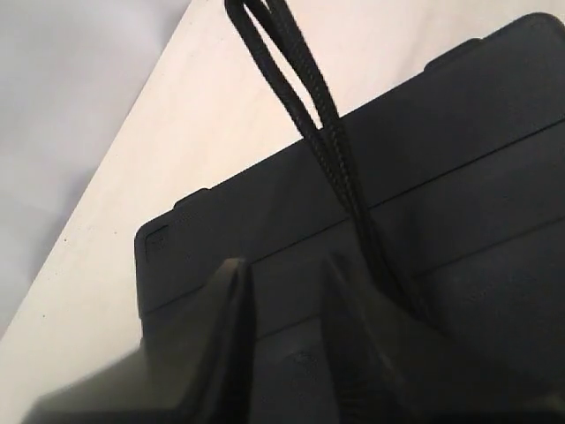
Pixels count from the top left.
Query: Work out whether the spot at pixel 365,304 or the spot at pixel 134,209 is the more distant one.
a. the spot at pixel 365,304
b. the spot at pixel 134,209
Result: b. the spot at pixel 134,209
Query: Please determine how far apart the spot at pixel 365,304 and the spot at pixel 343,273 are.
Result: 16 mm
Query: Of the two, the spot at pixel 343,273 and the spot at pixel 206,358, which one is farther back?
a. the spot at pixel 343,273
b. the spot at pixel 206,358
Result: a. the spot at pixel 343,273
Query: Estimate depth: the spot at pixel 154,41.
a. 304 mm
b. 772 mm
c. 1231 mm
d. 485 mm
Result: d. 485 mm
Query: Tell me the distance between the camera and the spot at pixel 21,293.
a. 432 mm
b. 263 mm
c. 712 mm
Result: a. 432 mm
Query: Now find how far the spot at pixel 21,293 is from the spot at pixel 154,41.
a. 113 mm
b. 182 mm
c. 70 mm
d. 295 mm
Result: d. 295 mm
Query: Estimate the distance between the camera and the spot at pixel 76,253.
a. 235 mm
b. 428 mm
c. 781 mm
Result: b. 428 mm
